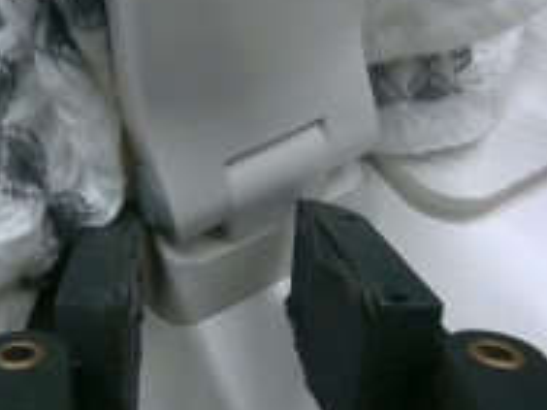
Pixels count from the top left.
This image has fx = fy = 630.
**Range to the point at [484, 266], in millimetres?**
~125 mm

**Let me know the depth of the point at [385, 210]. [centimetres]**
~13.0 cm

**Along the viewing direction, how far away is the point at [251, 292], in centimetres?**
~10.3 cm

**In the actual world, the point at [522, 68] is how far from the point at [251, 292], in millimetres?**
~87 mm

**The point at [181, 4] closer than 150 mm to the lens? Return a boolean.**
true

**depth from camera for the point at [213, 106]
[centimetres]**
~7.8 cm

